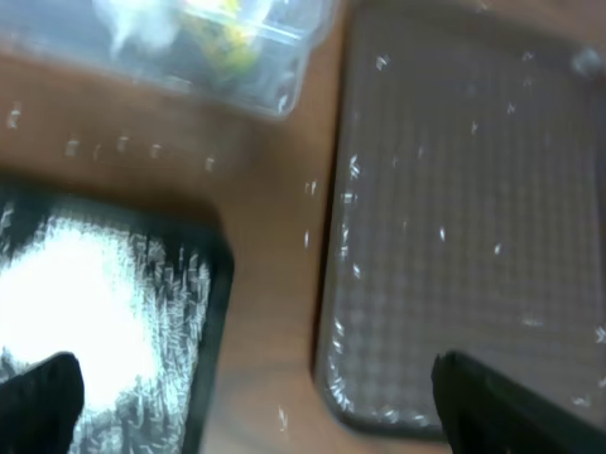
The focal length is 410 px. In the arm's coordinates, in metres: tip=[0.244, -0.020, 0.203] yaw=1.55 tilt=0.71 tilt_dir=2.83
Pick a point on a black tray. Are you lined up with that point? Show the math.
Black tray: at (474, 266)
Spot straight below the gripper: (183, 335)
Error right in the image: about 0.250 m
Error up in the image: about 0.059 m
Image right, in the arm's axes = (cos(yaw), sin(yaw)) = (cos(1.55), sin(1.55)) = (0.021, 1.000)
Image up, in the arm's axes = (-sin(yaw), cos(yaw)) = (-1.000, 0.021)
Move = error right * image right + error up * image up = 0.250 * (0.021, 1.000) + 0.059 * (-1.000, 0.021) = (-0.054, 0.251) m
Goal = tip + move = (0.244, -0.020) + (-0.054, 0.251) = (0.190, 0.231) m
Distance to move = sqrt((-0.054)^2 + 0.251^2) = 0.257 m
Lined up (within 0.02 m)? 0.257 >= 0.02, so no
